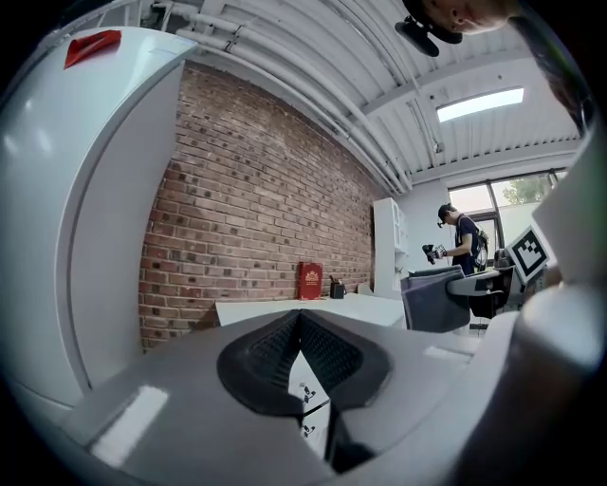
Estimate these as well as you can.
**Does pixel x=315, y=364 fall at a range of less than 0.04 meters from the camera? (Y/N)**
N.

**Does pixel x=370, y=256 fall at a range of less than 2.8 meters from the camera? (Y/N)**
Y.

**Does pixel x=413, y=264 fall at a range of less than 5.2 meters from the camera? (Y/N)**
Y.

